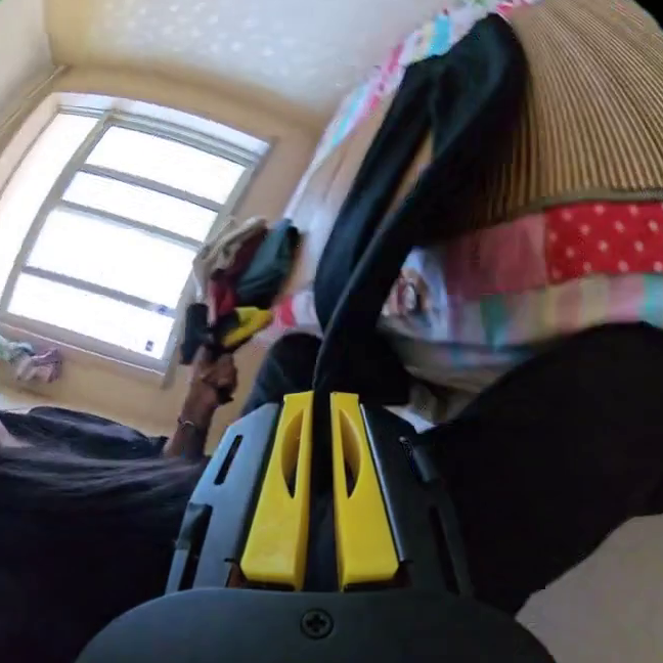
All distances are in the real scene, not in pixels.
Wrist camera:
how far is it point (88, 378) to point (164, 338)
0.55 metres
Estimate the distance that separates point (174, 644) and point (140, 318).
1.98 metres
does point (238, 288) exceed 1 metre in distance from the camera
nope
